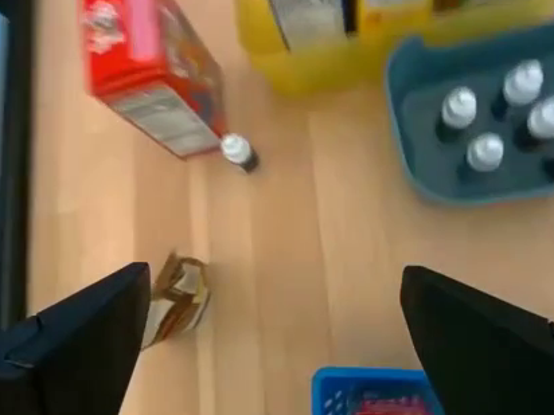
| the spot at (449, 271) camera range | 283 mm. |
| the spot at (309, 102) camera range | 322 mm. |
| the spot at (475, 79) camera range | 299 mm. |
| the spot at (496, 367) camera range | 77 mm. |
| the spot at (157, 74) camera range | 218 mm. |
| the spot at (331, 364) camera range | 285 mm. |
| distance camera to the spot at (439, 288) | 94 mm. |
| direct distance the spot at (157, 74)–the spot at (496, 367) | 197 mm. |
